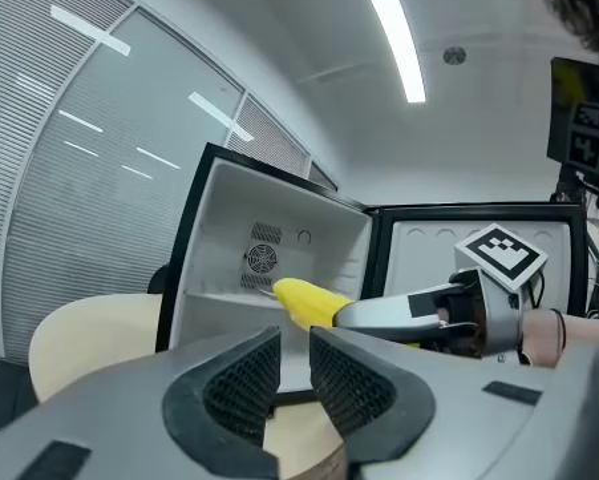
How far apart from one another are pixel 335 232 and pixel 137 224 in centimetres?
112.4

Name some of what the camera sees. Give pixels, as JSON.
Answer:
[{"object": "corn", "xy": [308, 303]}]

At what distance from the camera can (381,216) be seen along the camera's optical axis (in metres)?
0.44

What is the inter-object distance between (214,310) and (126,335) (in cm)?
28.9

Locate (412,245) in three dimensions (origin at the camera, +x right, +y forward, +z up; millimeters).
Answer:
(230, 382, -13)

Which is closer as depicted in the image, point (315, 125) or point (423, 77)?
point (423, 77)

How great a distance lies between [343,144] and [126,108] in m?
2.81

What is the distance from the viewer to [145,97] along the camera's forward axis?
852mm

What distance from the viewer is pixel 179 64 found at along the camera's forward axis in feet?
3.13

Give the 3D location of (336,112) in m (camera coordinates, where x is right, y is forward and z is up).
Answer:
(0.577, 2.662, 1.915)

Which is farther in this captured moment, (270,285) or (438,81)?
(438,81)

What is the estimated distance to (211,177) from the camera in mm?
309

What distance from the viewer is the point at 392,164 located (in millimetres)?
2611

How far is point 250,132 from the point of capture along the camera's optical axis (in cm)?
155.4

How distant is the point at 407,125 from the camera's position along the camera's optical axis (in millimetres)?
2554

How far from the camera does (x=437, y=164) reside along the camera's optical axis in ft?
7.38

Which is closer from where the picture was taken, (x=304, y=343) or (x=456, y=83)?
(x=304, y=343)

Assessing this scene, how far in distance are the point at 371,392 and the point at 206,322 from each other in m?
0.48
